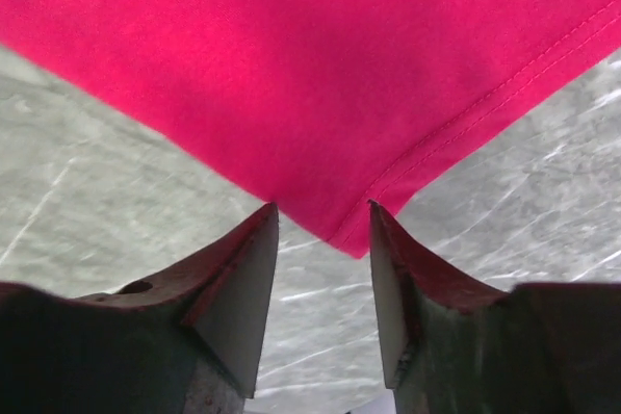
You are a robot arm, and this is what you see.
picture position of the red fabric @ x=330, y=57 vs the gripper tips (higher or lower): Higher.
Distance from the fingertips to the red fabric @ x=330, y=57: 55 millimeters.
